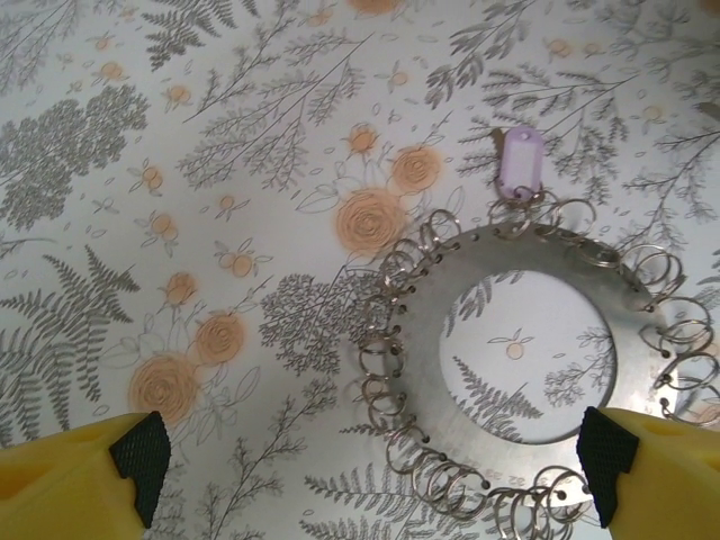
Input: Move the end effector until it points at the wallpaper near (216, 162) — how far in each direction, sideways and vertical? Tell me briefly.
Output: That's 9.5 cm to the left and 1.3 cm up.
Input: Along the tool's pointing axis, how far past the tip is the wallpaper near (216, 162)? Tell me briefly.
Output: Estimated 20.7 cm.
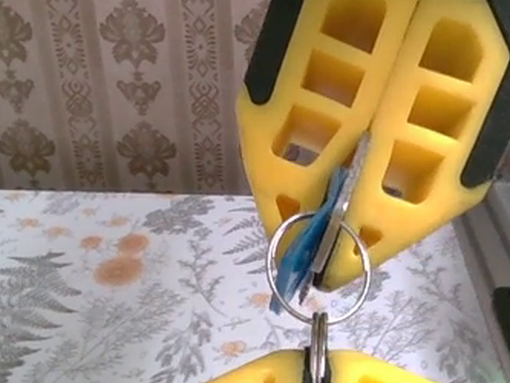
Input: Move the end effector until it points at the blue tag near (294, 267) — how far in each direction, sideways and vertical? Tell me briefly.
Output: That's 0.4 cm to the left and 0.6 cm up.
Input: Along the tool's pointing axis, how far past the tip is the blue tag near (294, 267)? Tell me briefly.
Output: Estimated 2.2 cm.
